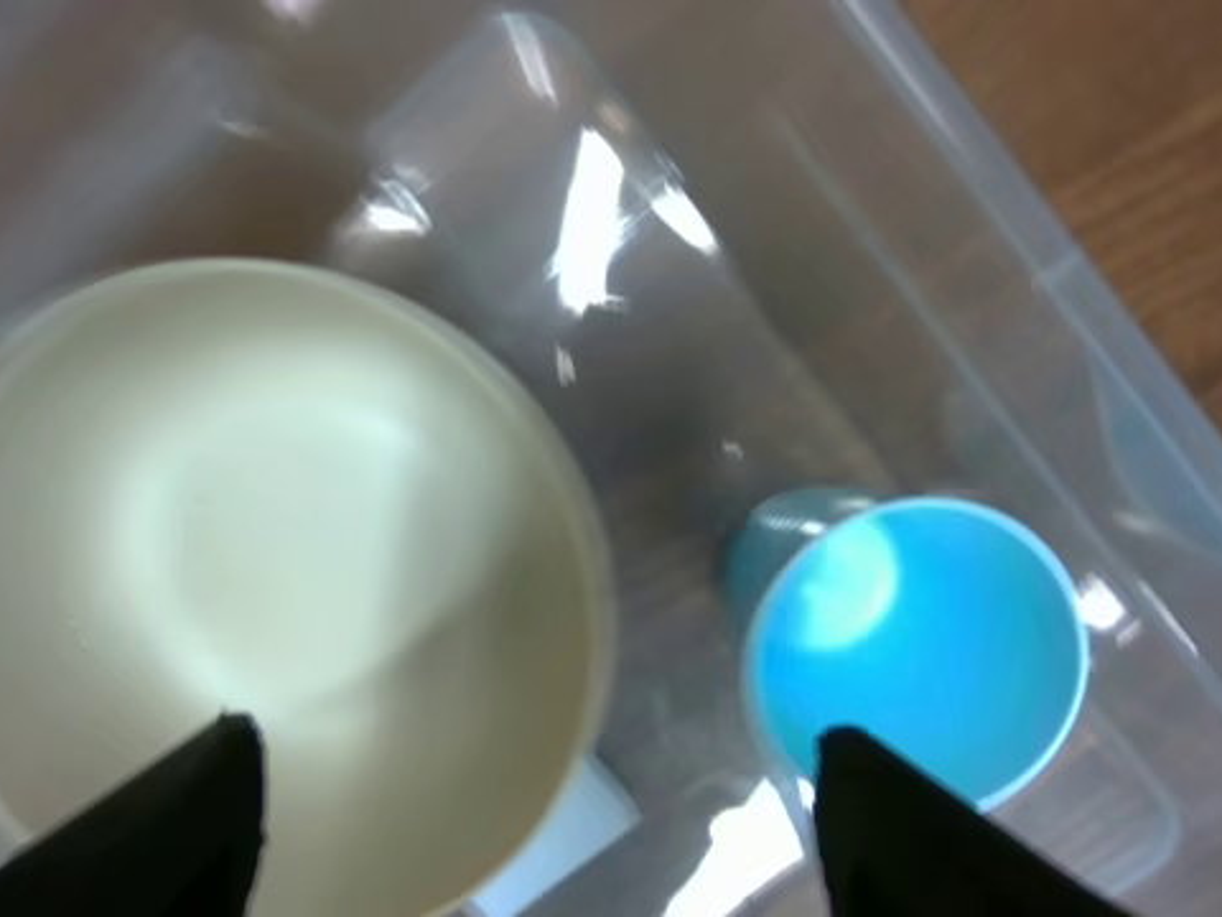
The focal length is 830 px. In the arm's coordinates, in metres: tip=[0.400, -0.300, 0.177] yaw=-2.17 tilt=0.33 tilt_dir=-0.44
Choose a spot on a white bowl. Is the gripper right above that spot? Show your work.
White bowl: pixel (232, 505)
Spot straight below the gripper: (572, 498)
Error right in the image ~ -0.101 m
Error up in the image ~ 0.000 m
Image right, in the arm's axes = (cos(yaw), sin(yaw)) = (cos(-2.17), sin(-2.17)) = (-0.564, -0.826)
Image up, in the arm's axes = (-sin(yaw), cos(yaw)) = (0.826, -0.564)
Move = error right * image right + error up * image up = -0.101 * (-0.564, -0.826) + 0.000 * (0.826, -0.564) = (0.057, 0.083) m
Target = tip + move = (0.400, -0.300) + (0.057, 0.083) = (0.457, -0.217) m
Length of the move = sqrt(0.057**2 + 0.083**2) = 0.101 m
Lined up (within 0.02 m)? 0.101 >= 0.02, so no
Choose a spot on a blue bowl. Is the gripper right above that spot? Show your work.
Blue bowl: pixel (851, 650)
Spot straight below the gripper: (572, 498)
Error right in the image ~ 0.085 m
Error up in the image ~ -0.040 m
Image right, in the arm's axes = (cos(yaw), sin(yaw)) = (cos(-2.17), sin(-2.17)) = (-0.564, -0.826)
Image up, in the arm's axes = (-sin(yaw), cos(yaw)) = (0.826, -0.564)
Move = error right * image right + error up * image up = 0.085 * (-0.564, -0.826) + (-0.040) * (0.826, -0.564) = (-0.081, -0.048) m
Target = tip + move = (0.400, -0.300) + (-0.081, -0.048) = (0.319, -0.348) m
Length of the move = sqrt((-0.081)**2 + (-0.048)**2) = 0.094 m
Lined up (within 0.02 m)? 0.094 >= 0.02, so no
